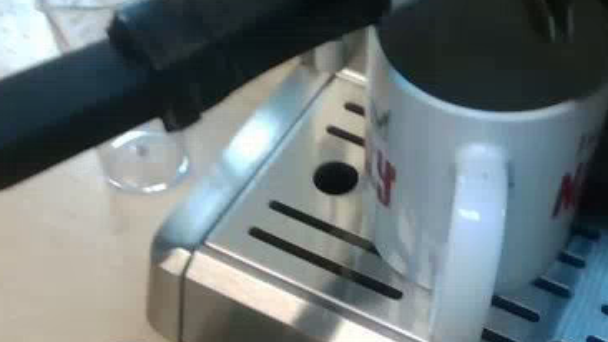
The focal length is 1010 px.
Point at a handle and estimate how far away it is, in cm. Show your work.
Position in the image: (465, 278)
Edge pixels: (448, 245), (500, 254)
Span in pixels = sqrt((500 - 448)^2 + (254 - 245)^2) = 53 px
Actual span: about 1.5 cm
Distance from the camera = focal length * actual span / span in pixels = 1010 * 1.5 / 53 = 28.6 cm
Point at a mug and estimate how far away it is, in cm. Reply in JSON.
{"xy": [489, 108], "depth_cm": 30.4}
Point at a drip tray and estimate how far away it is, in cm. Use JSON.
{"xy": [271, 279], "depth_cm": 37.9}
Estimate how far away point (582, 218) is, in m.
0.402
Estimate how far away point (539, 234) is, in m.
0.351
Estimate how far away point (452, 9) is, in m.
0.323
